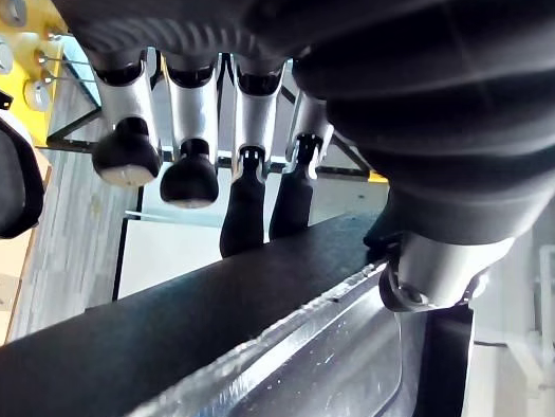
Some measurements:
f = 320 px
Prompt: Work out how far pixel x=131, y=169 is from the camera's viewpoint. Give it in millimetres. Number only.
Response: 129

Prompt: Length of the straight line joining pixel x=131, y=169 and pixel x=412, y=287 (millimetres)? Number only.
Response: 118

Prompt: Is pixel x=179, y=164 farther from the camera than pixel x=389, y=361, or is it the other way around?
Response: pixel x=389, y=361

